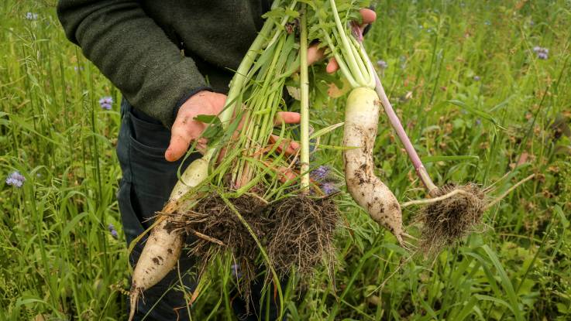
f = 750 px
depth from camera for the purple stem at (396, 121)
In cm, please. Tell me briefly. Answer: About 103.1 cm.
How long do you think the small white radish at (365, 164) is? In cm, please. Tell me briefly. Answer: Probably 21.7 cm.
Longest visible extent of the root ball with soil at (450, 216)? In cm, please. Tell me briefly. Answer: 11.6 cm end to end.
Whats the length of the purple stem at (396, 121)
In cm, please. Tell me briefly. Answer: Looks like 25.8 cm.
